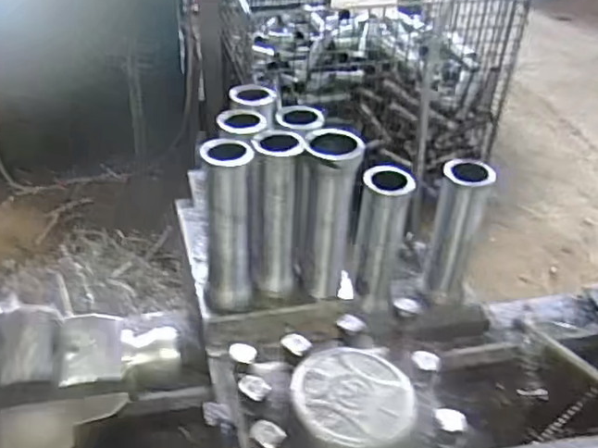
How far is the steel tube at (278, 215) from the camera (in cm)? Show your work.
Edge pixels: (278, 130), (276, 299)
True size ≈ 18.9 cm
Apparent size = √((278 - 276)² + (299 - 130)²) = 169 px
Focal length ≈ 630 px
Distance = focal length × true size / apparent size = 630 × 18.9 / 169 = 70.5 cm
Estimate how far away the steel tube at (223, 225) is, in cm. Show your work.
Edge pixels: (226, 138), (226, 312)
True size ≈ 18.8 cm
Apparent size = 312 - 138 = 174 px
Distance = focal length × true size / apparent size = 630 × 18.8 / 174 = 68.1 cm
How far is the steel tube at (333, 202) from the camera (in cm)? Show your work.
Edge pixels: (335, 127), (331, 297)
True size ≈ 18.9 cm
Apparent size = √((335 - 331)² + (297 - 127)²) = 170 px
Distance = focal length × true size / apparent size = 630 × 18.9 / 170 = 70.0 cm
